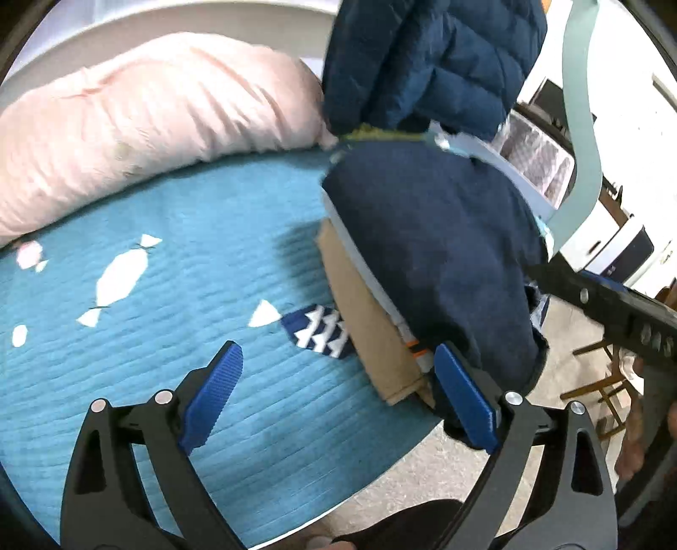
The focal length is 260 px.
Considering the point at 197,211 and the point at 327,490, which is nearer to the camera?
the point at 327,490

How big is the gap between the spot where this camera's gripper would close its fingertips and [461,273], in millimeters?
124

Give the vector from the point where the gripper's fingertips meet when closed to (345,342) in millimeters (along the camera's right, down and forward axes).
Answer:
(6, 46, 164)

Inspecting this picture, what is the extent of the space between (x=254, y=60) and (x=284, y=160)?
23.0cm

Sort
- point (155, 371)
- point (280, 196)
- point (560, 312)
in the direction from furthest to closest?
point (560, 312) → point (280, 196) → point (155, 371)

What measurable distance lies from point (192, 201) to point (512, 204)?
1.607ft

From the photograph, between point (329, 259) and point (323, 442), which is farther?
point (329, 259)

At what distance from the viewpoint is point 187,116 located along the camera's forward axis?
0.307 metres

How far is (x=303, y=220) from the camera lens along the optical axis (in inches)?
15.99

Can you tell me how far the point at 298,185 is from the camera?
0.461 meters

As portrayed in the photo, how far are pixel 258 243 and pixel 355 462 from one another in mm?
304

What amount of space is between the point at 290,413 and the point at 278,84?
50.8 centimetres

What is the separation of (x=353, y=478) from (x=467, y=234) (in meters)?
0.265

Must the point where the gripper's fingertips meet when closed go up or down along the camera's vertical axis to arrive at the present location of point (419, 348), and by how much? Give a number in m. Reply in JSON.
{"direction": "down", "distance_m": 0.036}

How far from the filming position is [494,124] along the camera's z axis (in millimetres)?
541

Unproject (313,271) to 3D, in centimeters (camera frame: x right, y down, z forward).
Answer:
(-3.5, -0.3, 34.9)

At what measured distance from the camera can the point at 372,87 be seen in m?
0.354

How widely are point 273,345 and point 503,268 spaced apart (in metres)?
0.263

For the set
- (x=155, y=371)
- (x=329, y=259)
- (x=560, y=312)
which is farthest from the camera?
(x=560, y=312)

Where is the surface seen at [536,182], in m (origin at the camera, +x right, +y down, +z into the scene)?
(0.754, -0.346, 0.736)

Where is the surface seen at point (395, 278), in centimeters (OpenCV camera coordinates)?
(4.6, 0.4, 21.3)

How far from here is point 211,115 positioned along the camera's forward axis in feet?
1.087

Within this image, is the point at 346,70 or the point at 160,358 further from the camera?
the point at 346,70

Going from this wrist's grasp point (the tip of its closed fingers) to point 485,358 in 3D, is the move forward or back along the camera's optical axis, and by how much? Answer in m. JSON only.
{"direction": "forward", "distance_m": 0.041}

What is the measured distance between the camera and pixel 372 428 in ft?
0.780

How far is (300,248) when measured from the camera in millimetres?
369

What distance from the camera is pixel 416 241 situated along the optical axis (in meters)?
0.206
